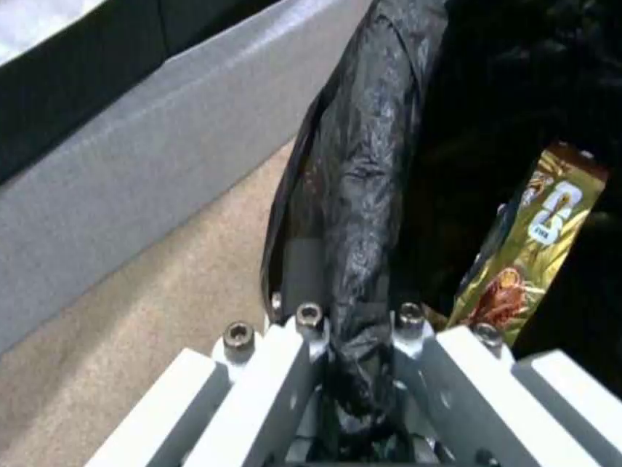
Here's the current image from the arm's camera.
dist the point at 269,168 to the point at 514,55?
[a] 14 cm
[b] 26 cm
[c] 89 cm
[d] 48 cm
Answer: d
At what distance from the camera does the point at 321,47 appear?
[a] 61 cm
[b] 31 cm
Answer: a
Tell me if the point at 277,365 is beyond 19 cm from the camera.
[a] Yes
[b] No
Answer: b
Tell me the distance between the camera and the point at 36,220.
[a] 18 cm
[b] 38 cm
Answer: b
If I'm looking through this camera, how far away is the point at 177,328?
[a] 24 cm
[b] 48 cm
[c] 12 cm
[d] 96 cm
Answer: b
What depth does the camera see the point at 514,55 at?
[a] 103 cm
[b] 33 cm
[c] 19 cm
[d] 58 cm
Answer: c
